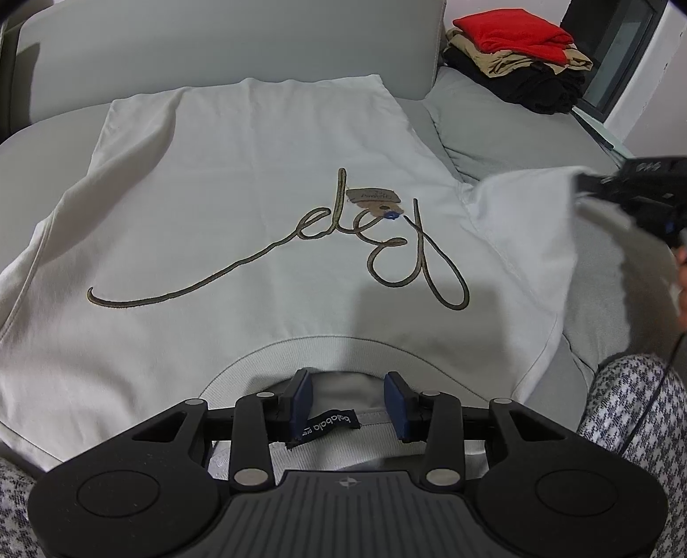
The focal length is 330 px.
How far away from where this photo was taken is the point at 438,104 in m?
0.47

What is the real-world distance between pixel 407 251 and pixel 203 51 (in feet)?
1.55

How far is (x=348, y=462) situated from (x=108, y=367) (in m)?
0.13

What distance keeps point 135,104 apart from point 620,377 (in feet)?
2.09

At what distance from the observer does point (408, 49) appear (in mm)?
452

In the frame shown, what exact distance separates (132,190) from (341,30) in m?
0.41

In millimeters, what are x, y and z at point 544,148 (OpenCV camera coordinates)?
(264, -179, 349)

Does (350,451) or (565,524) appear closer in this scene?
(565,524)

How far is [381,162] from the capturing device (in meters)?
0.33

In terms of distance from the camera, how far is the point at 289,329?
0.17 m

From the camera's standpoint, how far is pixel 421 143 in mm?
370

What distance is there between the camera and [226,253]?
207 millimetres

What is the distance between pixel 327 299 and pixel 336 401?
0.06m

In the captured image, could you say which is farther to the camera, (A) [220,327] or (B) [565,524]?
(A) [220,327]

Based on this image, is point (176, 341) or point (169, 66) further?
point (169, 66)

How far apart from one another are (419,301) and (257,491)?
16.4 cm

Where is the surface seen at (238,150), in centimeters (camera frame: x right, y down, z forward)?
(-10.7, -13.2, 30.4)

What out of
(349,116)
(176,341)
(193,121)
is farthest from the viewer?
(349,116)

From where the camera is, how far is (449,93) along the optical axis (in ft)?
1.52

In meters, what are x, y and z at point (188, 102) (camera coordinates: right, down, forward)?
(-0.210, -0.243, 0.362)

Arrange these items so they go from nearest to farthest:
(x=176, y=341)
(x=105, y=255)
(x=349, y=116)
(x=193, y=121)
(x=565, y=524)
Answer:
(x=565, y=524), (x=176, y=341), (x=105, y=255), (x=193, y=121), (x=349, y=116)

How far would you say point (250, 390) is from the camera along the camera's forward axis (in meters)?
0.14

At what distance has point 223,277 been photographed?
191 millimetres
